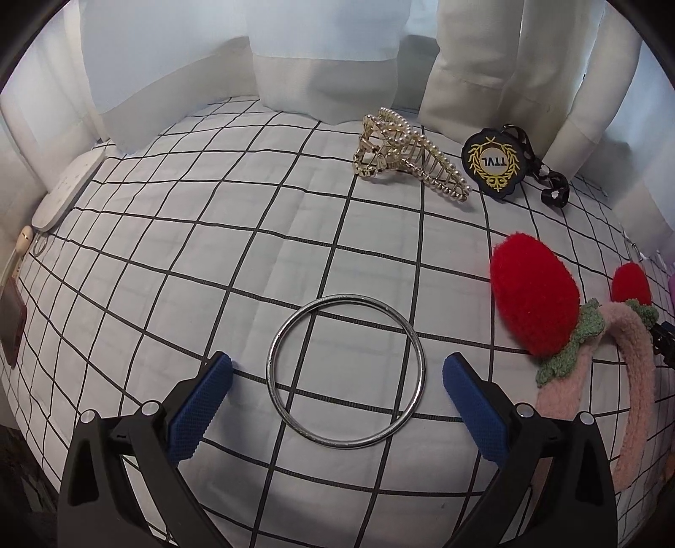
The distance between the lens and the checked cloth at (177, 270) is 133 mm.
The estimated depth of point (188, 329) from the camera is 117 mm.
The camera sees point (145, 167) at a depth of 187 mm.
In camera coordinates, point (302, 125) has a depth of 197 mm.
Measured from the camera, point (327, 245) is 139 mm away.
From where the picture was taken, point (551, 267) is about 94 mm away.
